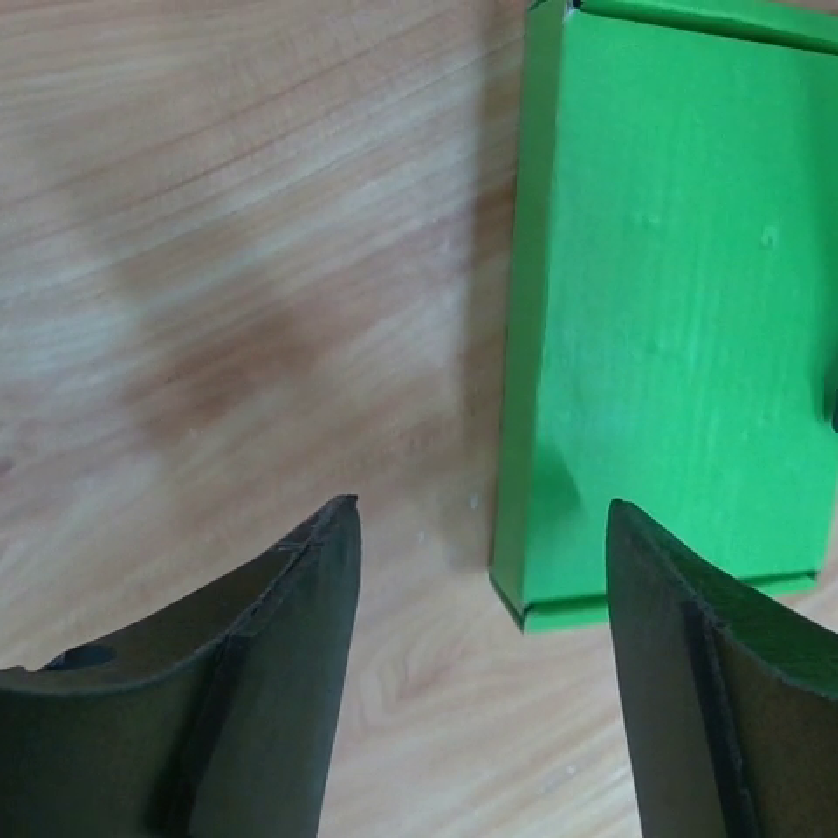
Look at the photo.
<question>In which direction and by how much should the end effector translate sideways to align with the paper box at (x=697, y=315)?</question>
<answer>4.5 centimeters to the right</answer>
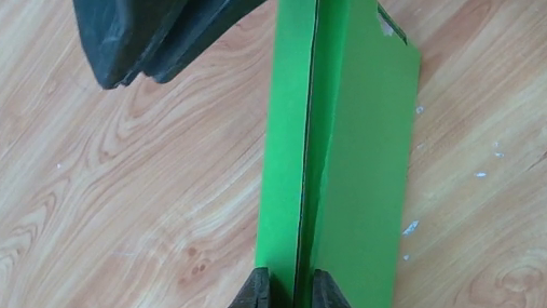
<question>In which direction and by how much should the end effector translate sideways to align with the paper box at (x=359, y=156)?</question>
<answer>2.3 centimeters to the right</answer>
